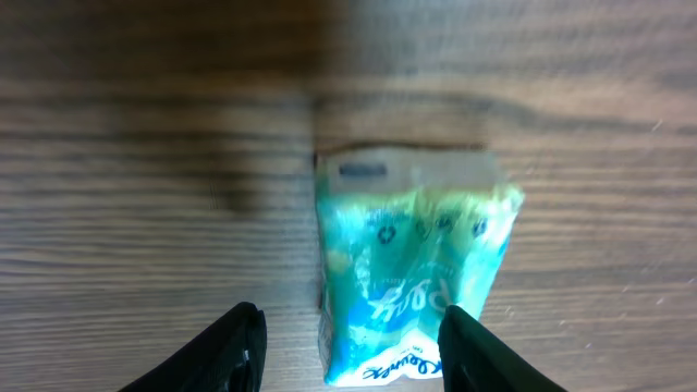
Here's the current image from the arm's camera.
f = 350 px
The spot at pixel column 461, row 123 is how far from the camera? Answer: Roughly 10.1 cm from the viewpoint.
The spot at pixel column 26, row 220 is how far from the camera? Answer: Roughly 10.5 cm from the viewpoint.
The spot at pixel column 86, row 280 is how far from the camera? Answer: Roughly 11.9 cm from the viewpoint.
